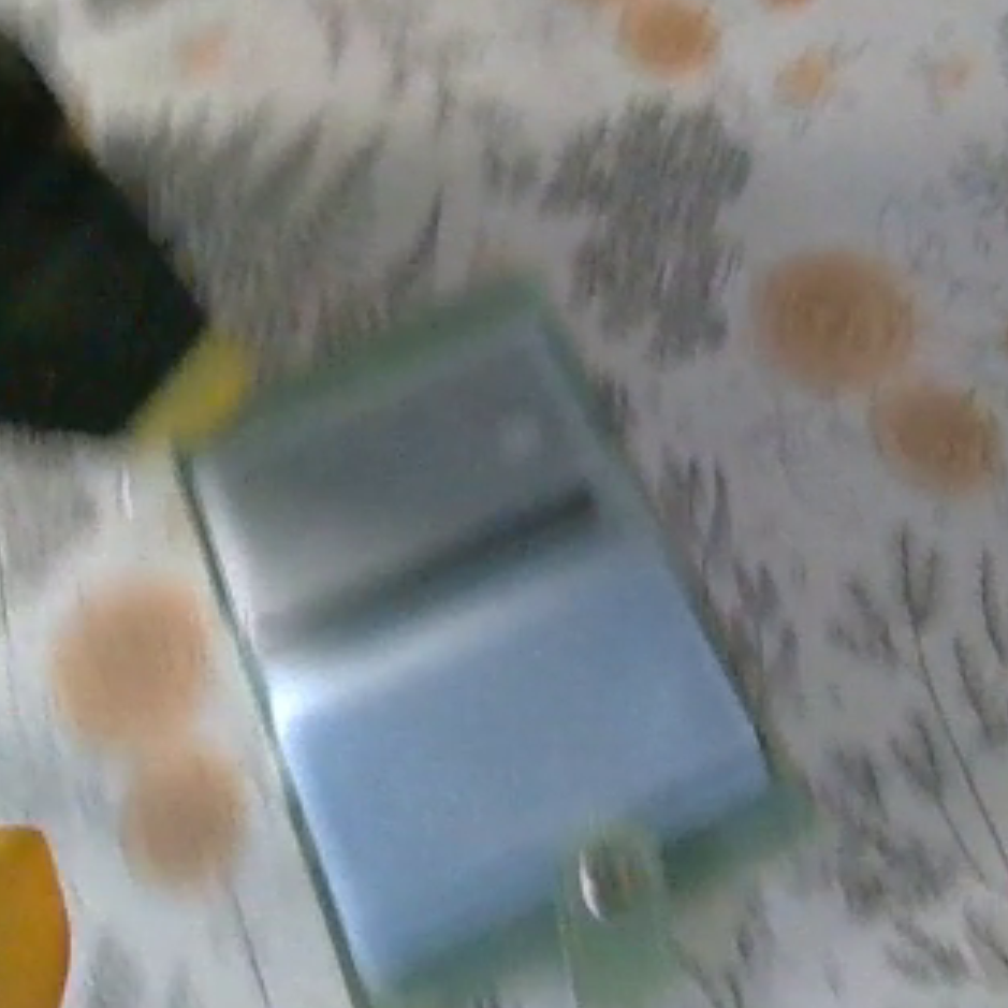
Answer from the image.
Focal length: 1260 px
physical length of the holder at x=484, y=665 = 0.168 m
